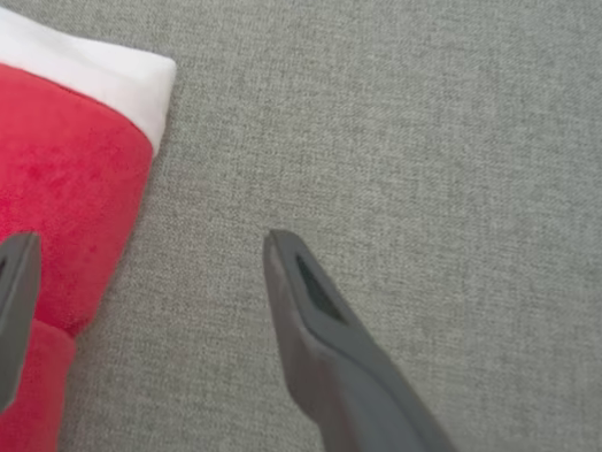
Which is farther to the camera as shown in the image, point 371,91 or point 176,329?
point 371,91

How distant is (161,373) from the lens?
0.456 ft

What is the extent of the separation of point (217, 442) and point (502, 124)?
0.114 meters

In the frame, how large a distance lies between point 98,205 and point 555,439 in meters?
0.118

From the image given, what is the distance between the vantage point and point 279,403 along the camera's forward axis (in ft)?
0.462

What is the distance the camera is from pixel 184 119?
159 mm

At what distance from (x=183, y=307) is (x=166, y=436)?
0.031m

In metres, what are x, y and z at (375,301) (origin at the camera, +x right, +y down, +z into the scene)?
(0.018, 0.019, 0.150)

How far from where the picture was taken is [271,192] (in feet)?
0.508

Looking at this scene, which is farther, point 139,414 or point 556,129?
point 556,129

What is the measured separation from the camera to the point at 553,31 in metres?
0.183

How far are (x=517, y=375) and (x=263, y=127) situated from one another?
8.7 centimetres

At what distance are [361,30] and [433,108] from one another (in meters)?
0.032

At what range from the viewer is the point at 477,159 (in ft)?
0.543

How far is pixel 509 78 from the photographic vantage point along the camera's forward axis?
0.175 metres

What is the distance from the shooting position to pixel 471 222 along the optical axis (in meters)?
0.160

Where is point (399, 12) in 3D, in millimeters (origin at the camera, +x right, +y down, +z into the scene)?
(29, -65, 179)

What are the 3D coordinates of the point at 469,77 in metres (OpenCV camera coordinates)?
(0.047, -0.043, 0.174)

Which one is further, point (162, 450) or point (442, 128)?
point (442, 128)

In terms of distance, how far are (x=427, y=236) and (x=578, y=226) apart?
1.51 inches

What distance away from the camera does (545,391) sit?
0.492 feet
